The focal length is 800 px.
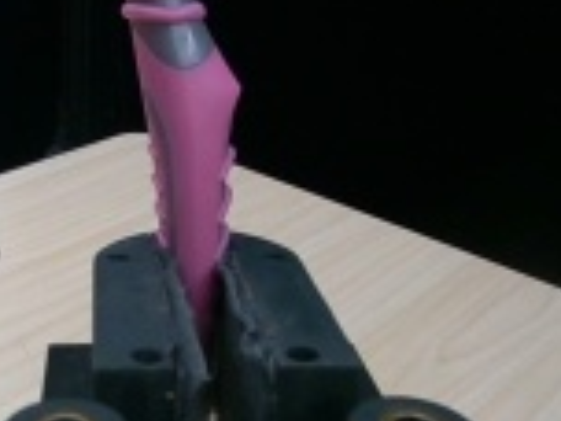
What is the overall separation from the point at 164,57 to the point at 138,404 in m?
0.037

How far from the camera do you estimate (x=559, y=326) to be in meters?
0.495

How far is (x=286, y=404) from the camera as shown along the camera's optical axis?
2.97 inches

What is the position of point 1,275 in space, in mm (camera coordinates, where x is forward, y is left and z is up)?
(458, 166, -38)

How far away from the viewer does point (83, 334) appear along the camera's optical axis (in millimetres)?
418

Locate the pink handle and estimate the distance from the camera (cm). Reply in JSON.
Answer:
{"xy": [193, 171], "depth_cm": 8.8}

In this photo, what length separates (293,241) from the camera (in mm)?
543

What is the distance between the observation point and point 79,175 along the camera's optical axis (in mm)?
599

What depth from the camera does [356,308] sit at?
0.481m

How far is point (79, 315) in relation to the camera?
43.1 centimetres

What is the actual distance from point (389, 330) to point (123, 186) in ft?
0.764

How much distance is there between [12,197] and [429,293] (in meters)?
0.287

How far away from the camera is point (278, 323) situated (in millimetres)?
83

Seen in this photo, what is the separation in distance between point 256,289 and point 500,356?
39.2 cm

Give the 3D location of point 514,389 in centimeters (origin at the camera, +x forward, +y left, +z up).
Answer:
(43.3, -11.6, -9.2)
